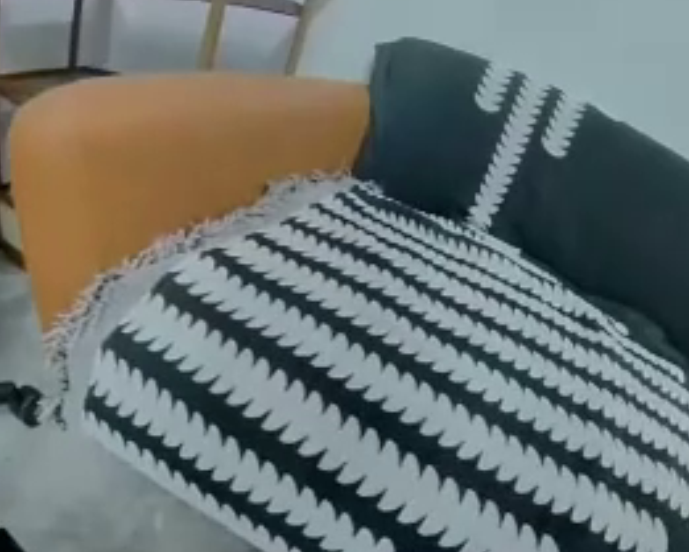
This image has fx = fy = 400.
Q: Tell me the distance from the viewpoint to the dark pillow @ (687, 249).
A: 488 mm
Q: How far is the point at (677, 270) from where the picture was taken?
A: 494 mm
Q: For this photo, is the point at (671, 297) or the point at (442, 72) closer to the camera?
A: The point at (671, 297)
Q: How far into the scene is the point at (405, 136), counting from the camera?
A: 631 mm
